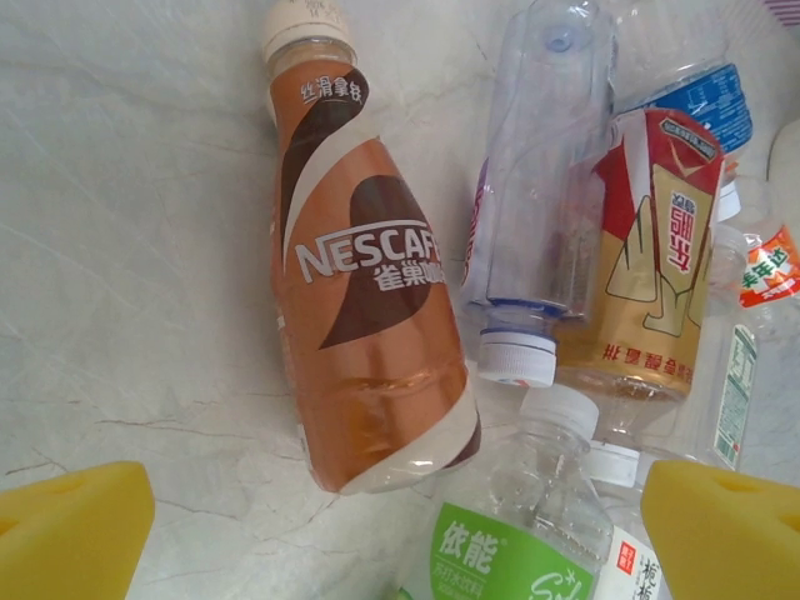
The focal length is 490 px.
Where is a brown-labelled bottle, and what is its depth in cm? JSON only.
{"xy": [369, 338], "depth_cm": 13.8}
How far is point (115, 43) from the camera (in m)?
0.160
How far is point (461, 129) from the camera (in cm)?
24.3
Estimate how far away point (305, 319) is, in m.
0.141
